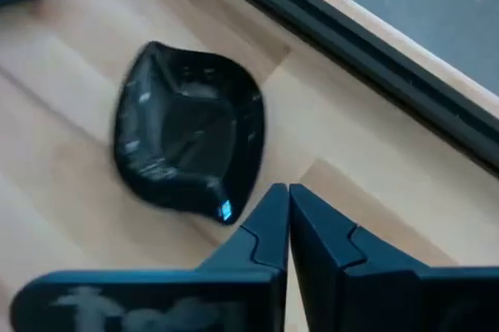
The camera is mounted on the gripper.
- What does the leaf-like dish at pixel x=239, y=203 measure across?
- 84 millimeters
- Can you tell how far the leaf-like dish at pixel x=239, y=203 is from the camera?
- 173 millimeters
